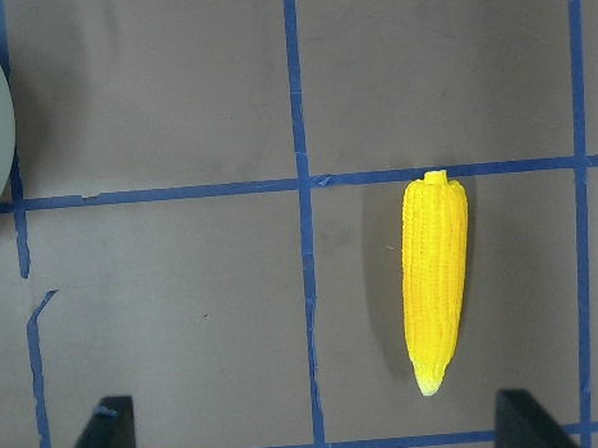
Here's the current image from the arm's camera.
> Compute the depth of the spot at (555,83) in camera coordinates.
50.3 cm.
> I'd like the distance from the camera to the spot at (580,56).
50.1 cm.
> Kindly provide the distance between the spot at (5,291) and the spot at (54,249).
5.7 cm.
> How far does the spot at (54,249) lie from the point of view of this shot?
50.0 cm.
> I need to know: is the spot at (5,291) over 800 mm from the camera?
No.
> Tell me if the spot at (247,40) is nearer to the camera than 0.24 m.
No.
